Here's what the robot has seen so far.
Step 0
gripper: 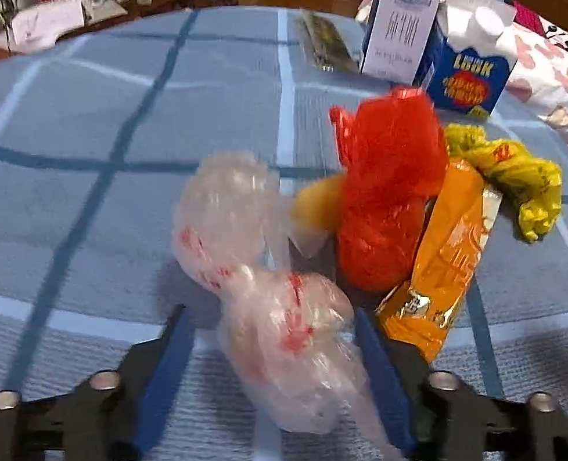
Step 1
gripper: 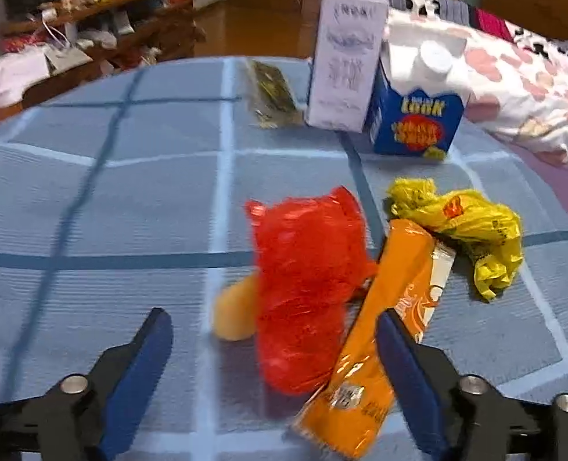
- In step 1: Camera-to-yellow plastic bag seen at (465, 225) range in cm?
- 20.8 cm
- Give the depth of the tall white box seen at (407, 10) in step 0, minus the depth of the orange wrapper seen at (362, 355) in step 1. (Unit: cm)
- 10.2 cm
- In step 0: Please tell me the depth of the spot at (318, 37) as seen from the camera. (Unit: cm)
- 33.0 cm
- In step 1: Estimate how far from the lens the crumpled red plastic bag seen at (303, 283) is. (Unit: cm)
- 12.6 cm
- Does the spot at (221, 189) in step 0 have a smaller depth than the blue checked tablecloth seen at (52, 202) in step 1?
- yep
